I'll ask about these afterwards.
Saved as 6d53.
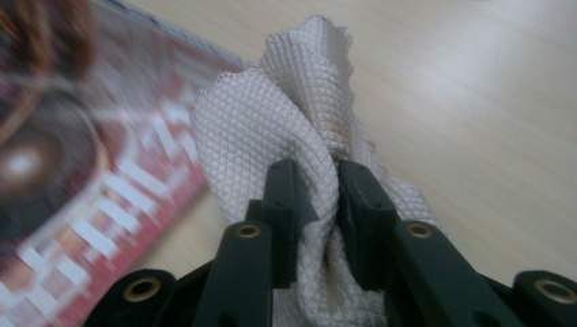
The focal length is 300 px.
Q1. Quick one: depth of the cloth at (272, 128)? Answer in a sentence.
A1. The camera's distance to the cloth at (272, 128) comes out to 0.101 meters.

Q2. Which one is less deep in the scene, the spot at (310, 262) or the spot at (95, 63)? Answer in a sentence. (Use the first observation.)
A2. Looking at the spot at (310, 262) and the spot at (95, 63), the camera sits closer to the spot at (310, 262).

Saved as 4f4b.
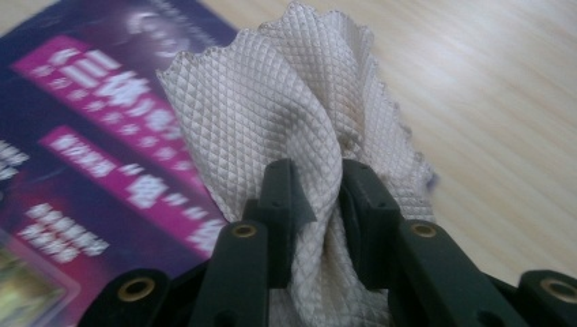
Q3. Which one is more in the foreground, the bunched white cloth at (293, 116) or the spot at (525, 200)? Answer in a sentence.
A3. Of the bunched white cloth at (293, 116) and the spot at (525, 200), the camera is closer to the bunched white cloth at (293, 116).

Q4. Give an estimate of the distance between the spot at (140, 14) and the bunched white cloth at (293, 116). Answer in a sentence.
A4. As the crow flies, the spot at (140, 14) to the bunched white cloth at (293, 116) is 0.111 meters.

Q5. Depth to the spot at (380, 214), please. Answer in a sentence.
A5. Measured from the camera, the spot at (380, 214) is 0.070 meters away.

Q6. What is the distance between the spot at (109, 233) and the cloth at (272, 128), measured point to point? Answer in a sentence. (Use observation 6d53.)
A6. distance from the spot at (109, 233) to the cloth at (272, 128) is roughly 0.116 meters

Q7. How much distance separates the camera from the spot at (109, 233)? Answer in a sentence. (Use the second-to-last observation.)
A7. The range from the camera to the spot at (109, 233) is 0.156 meters.

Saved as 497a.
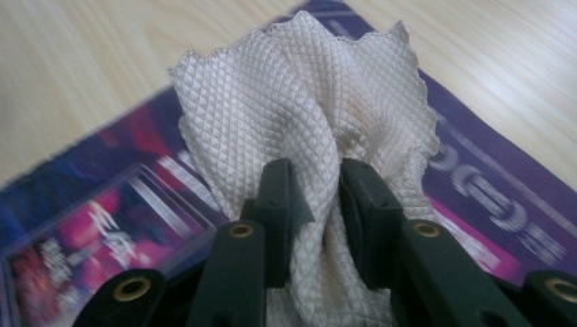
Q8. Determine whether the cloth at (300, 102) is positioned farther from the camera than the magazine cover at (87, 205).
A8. No

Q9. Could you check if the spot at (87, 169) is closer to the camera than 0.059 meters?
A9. No

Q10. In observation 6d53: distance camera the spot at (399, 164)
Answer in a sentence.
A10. The z-distance from the camera to the spot at (399, 164) is 0.181 meters.

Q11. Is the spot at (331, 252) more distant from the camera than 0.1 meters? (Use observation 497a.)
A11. No

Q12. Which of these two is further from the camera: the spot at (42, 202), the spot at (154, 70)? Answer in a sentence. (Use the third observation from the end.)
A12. Ranking the spot at (42, 202) and the spot at (154, 70) by depth, the farther comes out as the spot at (154, 70).

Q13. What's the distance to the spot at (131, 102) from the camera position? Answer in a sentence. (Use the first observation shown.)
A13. The spot at (131, 102) is at a depth of 0.198 meters.

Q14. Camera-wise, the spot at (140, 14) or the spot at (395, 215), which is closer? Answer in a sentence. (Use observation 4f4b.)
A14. Between the spot at (140, 14) and the spot at (395, 215), the one that comes first in depth is the spot at (395, 215).

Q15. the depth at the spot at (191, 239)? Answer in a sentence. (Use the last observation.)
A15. The photo places the spot at (191, 239) at a depth of 0.107 meters.

